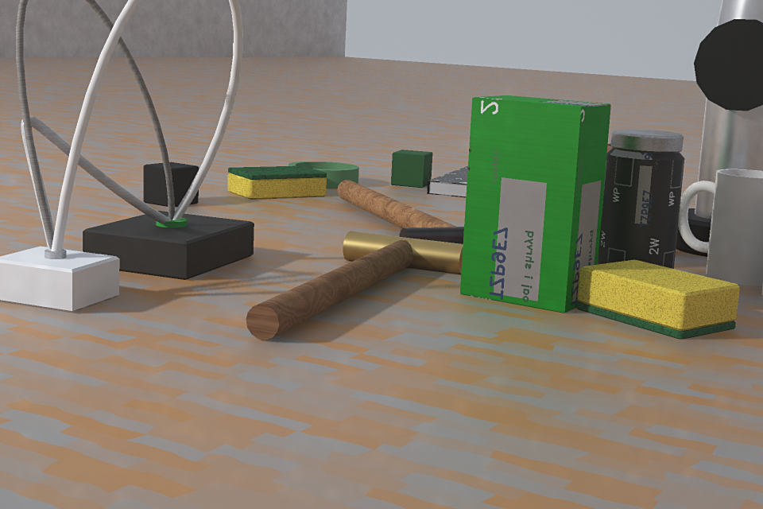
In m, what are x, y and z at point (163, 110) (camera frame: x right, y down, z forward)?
(-0.471, -0.310, 2.578)

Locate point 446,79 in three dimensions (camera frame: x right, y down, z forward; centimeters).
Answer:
(25.1, -68.0, 462.9)

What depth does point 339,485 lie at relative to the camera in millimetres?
568

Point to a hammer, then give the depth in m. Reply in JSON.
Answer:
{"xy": [352, 278], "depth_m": 0.928}

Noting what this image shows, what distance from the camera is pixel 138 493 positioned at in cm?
54.7

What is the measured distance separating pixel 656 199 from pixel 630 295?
0.128 metres

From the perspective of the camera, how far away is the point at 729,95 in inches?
46.04

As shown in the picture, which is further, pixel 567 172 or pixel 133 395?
pixel 567 172

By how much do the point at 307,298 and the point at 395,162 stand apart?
762 mm

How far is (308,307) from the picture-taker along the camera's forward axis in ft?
2.788

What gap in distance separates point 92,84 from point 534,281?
370 millimetres

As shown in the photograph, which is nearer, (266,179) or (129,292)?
(129,292)

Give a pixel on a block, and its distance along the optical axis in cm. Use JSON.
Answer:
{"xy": [411, 168], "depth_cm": 158.9}

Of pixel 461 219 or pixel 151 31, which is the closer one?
pixel 461 219

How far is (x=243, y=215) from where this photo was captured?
1309mm

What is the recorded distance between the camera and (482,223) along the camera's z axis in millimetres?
959

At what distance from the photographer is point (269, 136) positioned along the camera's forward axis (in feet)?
7.075

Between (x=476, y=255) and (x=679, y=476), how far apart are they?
388 millimetres

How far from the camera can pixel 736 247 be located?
1.068m
